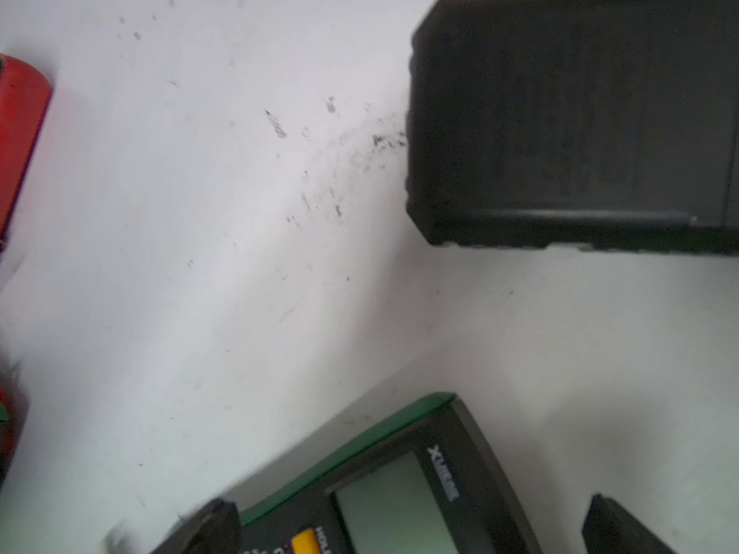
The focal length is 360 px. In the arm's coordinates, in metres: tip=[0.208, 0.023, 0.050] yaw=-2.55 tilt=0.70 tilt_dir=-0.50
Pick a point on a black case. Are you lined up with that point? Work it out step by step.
Black case: at (677, 120)
Spot straight below the gripper: (432, 493)
Offset right in the image: about 0.068 m
Offset up in the image: about 0.093 m
Image right, in the arm's axes = (cos(yaw), sin(yaw)) = (cos(-2.55), sin(-2.55)) = (-0.830, -0.558)
Image up, in the arm's axes = (-sin(yaw), cos(yaw)) = (0.558, -0.830)
Move = offset right * image right + offset up * image up = 0.068 * (-0.830, -0.558) + 0.093 * (0.558, -0.830) = (-0.005, -0.115) m
Goal = tip + move = (0.208, 0.023) + (-0.005, -0.115) = (0.203, -0.092) m
Length of the move = sqrt((-0.005)^2 + (-0.115)^2) = 0.115 m
Lined up (within 0.02 m)? 0.115 >= 0.02, so no
